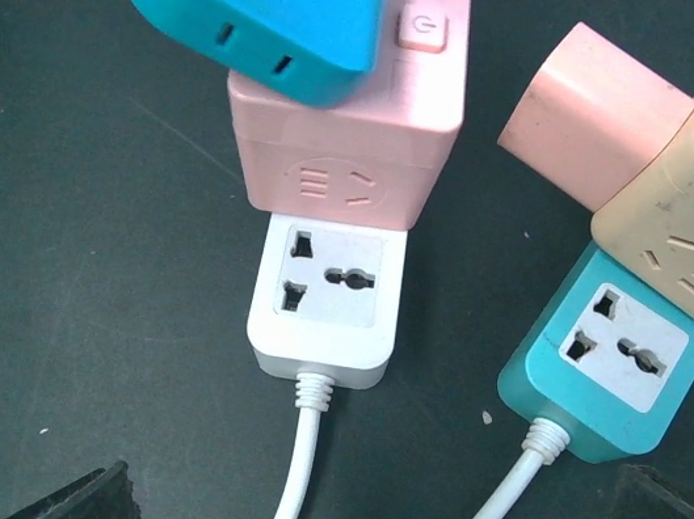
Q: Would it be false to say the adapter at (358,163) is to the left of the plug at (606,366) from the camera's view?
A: No.
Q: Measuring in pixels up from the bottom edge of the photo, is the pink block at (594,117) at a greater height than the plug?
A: Yes.
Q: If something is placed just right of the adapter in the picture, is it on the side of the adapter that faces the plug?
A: Yes.
